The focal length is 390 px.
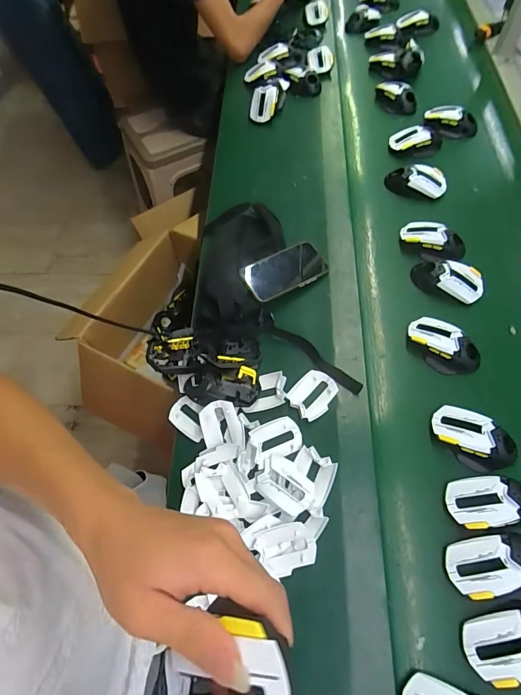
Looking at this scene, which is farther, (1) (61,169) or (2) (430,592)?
(1) (61,169)

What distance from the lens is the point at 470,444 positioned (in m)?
0.539

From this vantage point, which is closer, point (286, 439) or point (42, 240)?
point (286, 439)

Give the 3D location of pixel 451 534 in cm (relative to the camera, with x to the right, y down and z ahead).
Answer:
(25.0, 24.5, 50.6)

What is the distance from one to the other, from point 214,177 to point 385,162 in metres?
0.394

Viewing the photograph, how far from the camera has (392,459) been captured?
0.568 metres

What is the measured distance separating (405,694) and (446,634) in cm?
8.2

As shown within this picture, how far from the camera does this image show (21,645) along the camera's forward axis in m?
0.261

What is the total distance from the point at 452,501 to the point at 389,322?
0.955ft

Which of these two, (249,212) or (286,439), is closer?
(286,439)

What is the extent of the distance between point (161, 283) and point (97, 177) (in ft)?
4.275

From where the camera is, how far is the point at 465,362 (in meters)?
0.605

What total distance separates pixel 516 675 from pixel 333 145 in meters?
0.954

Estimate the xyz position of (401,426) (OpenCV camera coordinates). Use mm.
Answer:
(215, 121, 590)

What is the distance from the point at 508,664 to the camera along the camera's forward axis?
1.403ft

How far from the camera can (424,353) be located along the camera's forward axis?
24.76 inches

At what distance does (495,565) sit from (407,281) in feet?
1.470

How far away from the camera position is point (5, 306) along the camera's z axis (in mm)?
1526

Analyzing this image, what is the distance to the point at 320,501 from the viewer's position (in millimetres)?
527

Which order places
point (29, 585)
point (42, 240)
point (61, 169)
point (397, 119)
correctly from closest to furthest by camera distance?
1. point (29, 585)
2. point (397, 119)
3. point (42, 240)
4. point (61, 169)

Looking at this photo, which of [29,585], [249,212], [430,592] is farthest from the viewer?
[249,212]

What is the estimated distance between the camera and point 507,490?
508 millimetres

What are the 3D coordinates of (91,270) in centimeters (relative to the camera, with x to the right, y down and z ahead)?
(-72.7, -33.0, 167.1)
